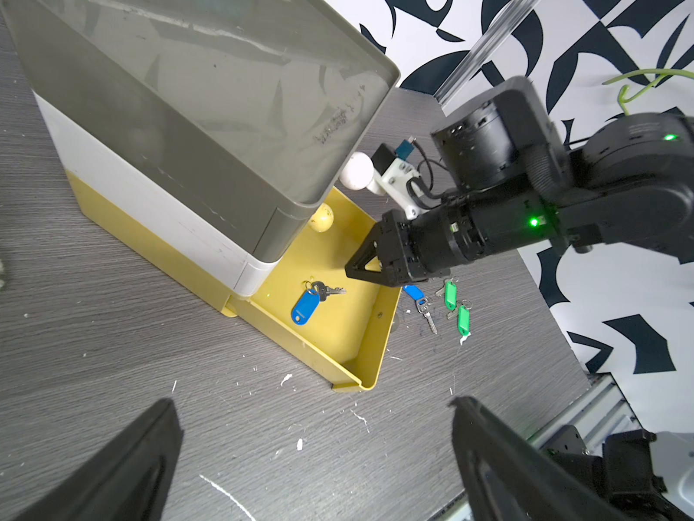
Compute the depth of the blue tag located at (307, 305) in camera coordinates. A rough figure will do.
Approximately 37 centimeters
Tool frame: the white knob located at (356, 174)'s up/down offset from the tool axis? A rough figure will do.
3 centimeters up
How far must I translate sideways so my jaws align with the white knob located at (356, 174)? A rough figure will do.
4 centimeters to the right
Quick one: depth of the white knob located at (356, 174)? A rough figure will do.
Approximately 23 centimeters
